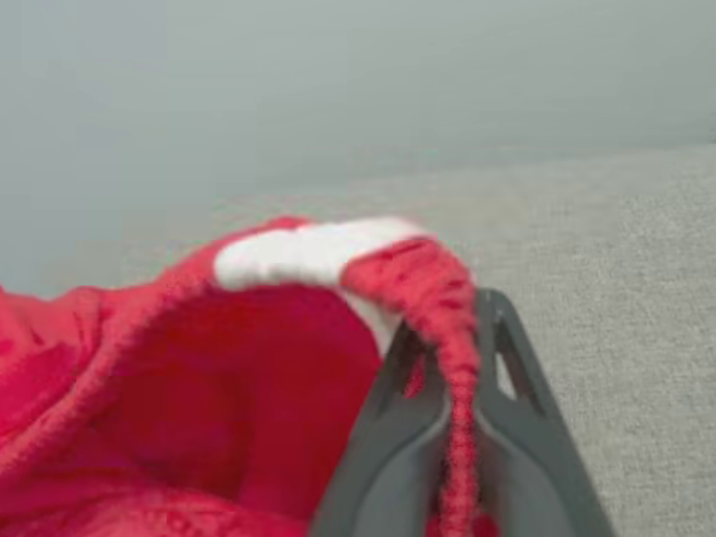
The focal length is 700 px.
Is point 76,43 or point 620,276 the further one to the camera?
point 76,43

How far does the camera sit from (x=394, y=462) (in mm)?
74

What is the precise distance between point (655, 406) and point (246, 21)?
1.645ft

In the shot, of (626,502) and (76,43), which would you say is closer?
(626,502)

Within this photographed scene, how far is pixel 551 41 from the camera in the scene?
59.0 centimetres

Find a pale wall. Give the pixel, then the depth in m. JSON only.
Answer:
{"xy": [240, 2], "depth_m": 0.596}

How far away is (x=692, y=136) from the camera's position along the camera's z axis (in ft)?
2.07

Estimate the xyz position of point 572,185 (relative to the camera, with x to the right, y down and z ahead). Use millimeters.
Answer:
(112, -43, 348)

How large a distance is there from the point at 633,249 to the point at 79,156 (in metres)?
0.58

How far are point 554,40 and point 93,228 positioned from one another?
0.51m

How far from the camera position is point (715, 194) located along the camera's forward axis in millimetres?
315

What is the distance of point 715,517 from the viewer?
192mm

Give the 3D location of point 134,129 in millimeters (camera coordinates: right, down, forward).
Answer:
(-211, -133, 684)

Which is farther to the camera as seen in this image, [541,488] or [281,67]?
[281,67]

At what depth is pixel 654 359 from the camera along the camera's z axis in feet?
0.79

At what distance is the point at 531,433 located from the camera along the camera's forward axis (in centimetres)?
7.6

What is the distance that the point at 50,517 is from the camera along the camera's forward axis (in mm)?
137

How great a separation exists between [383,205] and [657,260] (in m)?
0.14

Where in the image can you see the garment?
(99, 495)
